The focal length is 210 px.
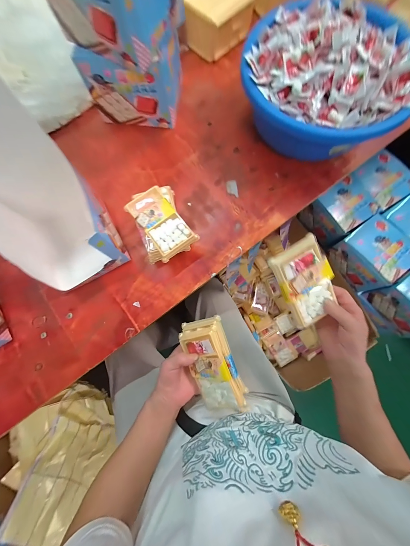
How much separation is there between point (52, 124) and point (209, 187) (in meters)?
0.400

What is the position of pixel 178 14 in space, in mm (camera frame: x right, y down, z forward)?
(-46, -454, 368)

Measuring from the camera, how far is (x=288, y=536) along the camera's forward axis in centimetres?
17.8

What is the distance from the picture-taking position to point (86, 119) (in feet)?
1.690

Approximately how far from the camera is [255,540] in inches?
6.74

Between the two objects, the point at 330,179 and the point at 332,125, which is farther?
the point at 330,179

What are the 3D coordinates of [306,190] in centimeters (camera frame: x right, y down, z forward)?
(22.0, -17.9, 45.7)

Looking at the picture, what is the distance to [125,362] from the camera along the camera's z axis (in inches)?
21.42

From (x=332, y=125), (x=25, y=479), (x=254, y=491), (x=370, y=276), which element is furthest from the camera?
(x=25, y=479)

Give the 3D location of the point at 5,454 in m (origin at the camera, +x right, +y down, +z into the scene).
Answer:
(-0.691, 0.630, 0.727)

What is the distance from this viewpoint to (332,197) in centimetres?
62.0

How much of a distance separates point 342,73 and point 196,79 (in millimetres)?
341

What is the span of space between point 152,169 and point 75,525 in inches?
23.93

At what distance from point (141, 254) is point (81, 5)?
0.380 metres

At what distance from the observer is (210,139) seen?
19.25 inches

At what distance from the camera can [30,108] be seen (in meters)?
0.446

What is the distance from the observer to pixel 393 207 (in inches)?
24.23

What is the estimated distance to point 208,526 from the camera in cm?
16.9

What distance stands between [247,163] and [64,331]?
0.515 m

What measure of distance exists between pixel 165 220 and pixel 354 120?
0.376 metres

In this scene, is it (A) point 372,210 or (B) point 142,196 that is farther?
(A) point 372,210

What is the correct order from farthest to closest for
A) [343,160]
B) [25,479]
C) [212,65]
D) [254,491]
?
[25,479]
[212,65]
[343,160]
[254,491]

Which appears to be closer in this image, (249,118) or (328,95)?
(328,95)
